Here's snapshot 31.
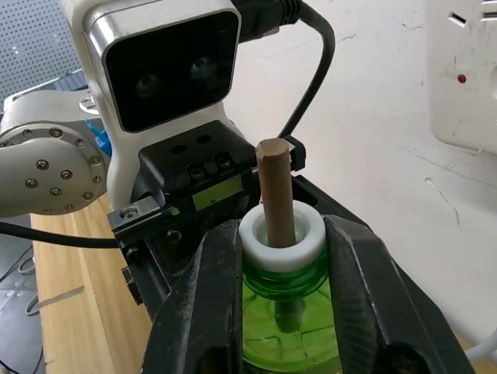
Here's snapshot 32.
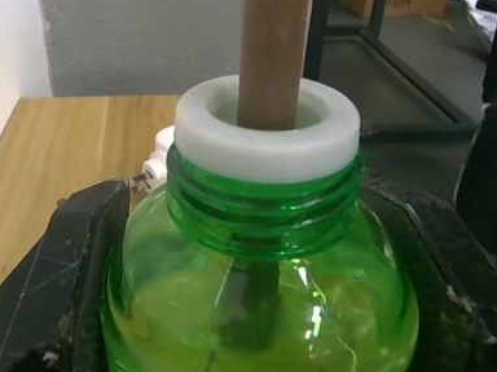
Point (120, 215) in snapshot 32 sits 7.9 cm from the camera.
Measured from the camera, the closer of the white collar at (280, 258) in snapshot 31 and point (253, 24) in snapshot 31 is the white collar at (280, 258) in snapshot 31.
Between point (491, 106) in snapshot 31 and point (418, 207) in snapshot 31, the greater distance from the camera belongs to point (418, 207) in snapshot 31.
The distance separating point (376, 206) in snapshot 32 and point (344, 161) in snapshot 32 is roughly 2.0 cm.
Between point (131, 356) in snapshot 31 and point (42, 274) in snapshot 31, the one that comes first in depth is point (131, 356) in snapshot 31.
